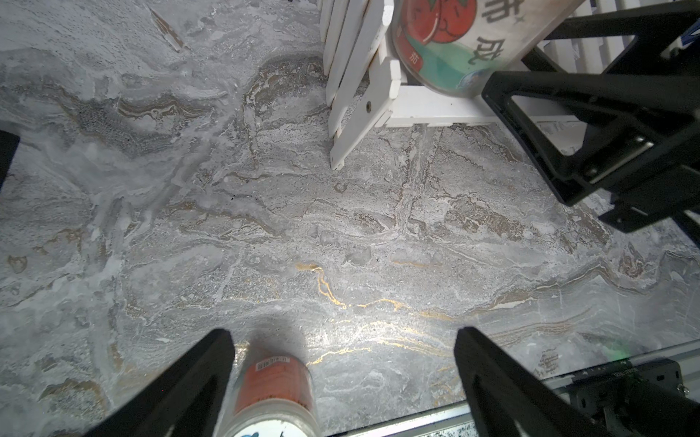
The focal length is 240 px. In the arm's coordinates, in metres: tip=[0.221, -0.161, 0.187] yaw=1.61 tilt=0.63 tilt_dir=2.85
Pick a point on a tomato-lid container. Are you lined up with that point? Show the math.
Tomato-lid container: at (458, 40)
Going straight down, the gripper lands at: (307, 274)
Offset right in the image ≈ 0.064 m
Offset up in the image ≈ 0.137 m
Image right, in the arm's axes = (cos(yaw), sin(yaw)) = (cos(1.61), sin(1.61)) = (-0.039, 0.999)
Image up, in the arm's axes = (-sin(yaw), cos(yaw)) = (-0.999, -0.039)
Move = offset right × image right + offset up × image up = 0.064 × (-0.039, 0.999) + 0.137 × (-0.999, -0.039) = (-0.139, 0.059) m
Target = tip + move = (0.221, -0.161) + (-0.139, 0.059) = (0.082, -0.102) m
Length of the move = √((-0.139)² + 0.059²) = 0.151 m
Lined up (within 0.02 m)? 0.151 ≥ 0.02, so no
